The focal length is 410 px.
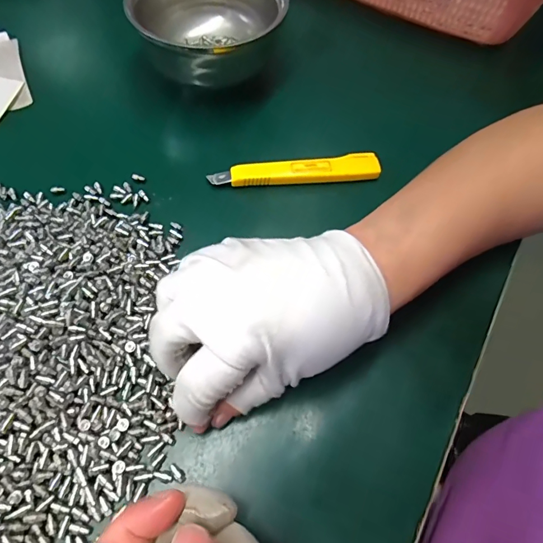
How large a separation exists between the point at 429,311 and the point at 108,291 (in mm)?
206

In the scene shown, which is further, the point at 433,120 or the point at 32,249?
the point at 433,120

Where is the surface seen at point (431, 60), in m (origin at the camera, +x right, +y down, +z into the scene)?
(0.171, -0.228, 0.448)

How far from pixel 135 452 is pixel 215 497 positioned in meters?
0.064

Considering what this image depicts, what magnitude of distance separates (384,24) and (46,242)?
405 mm

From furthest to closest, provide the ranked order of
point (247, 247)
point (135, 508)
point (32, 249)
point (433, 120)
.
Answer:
point (433, 120), point (32, 249), point (247, 247), point (135, 508)

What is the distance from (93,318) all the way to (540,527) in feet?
0.833

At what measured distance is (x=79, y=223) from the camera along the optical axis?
27.5 centimetres

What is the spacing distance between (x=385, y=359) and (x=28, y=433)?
207 mm

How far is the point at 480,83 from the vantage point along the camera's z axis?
18.80 inches

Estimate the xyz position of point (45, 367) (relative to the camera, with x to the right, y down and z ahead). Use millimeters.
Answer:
(-125, 52, 223)

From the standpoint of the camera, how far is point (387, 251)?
220mm

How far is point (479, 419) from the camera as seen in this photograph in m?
0.477

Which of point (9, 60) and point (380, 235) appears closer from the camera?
point (380, 235)

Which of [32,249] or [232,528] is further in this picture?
[32,249]

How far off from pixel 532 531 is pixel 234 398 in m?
0.156

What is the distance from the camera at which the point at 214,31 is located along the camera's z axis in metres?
0.364

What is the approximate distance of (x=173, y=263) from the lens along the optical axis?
273 millimetres

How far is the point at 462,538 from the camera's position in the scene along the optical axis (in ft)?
0.767

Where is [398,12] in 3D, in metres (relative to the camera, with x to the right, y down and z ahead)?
(0.129, -0.265, 0.421)

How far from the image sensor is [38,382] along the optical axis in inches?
8.68

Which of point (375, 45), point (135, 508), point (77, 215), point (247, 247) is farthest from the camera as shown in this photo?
point (375, 45)

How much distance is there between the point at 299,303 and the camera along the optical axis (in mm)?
196
